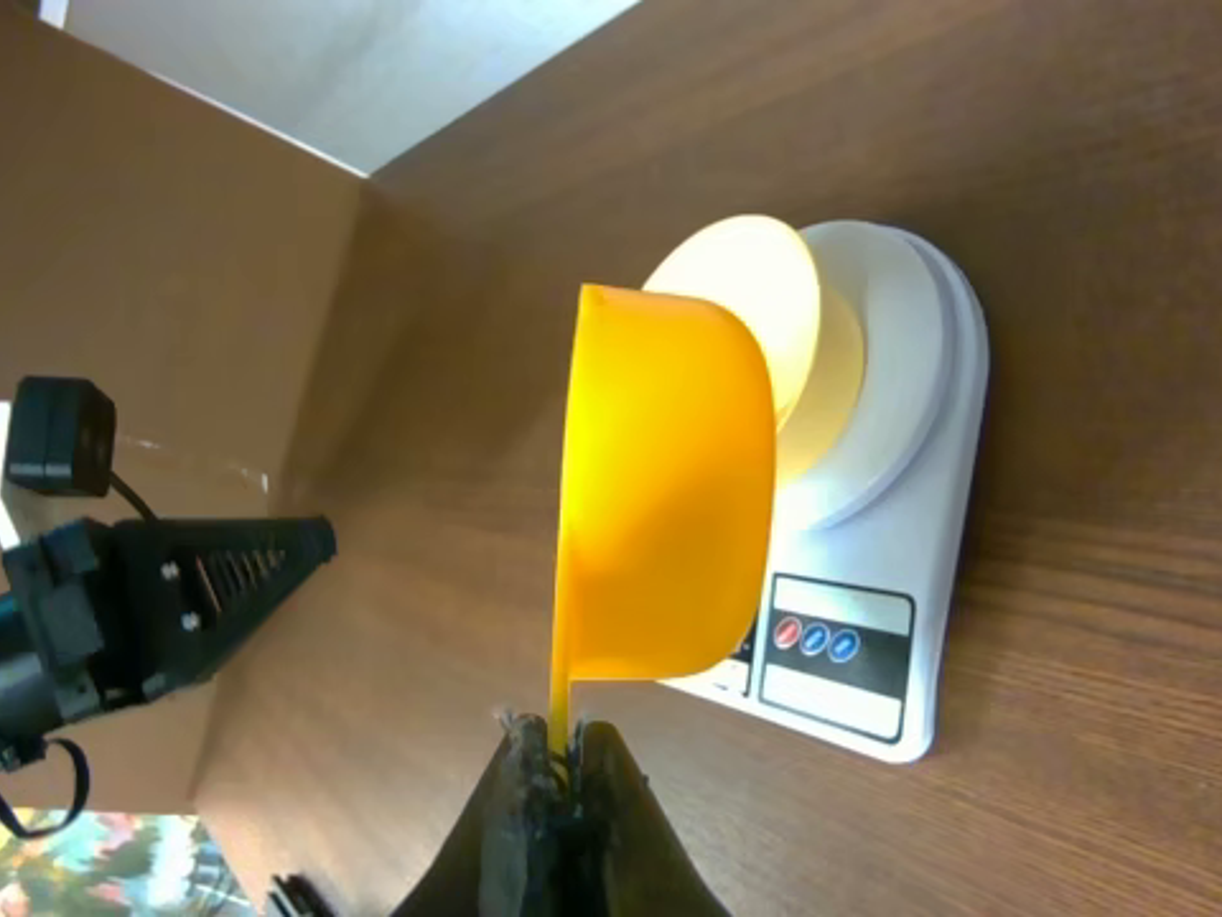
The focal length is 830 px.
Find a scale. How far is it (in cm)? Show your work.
Location: (828, 673)
Opposite edges: (793, 727), (936, 251)
Size in the image = √((936 − 793)² + (727 − 251)²) = 497 px
Actual size ≈ 20.2 cm
Depth = focal length × actual size ÷ size in the image = 830 × 20.2 ÷ 497 = 33.7 cm
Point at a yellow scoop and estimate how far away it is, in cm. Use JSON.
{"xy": [670, 408], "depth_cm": 10.3}
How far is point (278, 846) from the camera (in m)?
0.736
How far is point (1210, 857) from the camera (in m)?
0.236
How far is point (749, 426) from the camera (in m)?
0.104
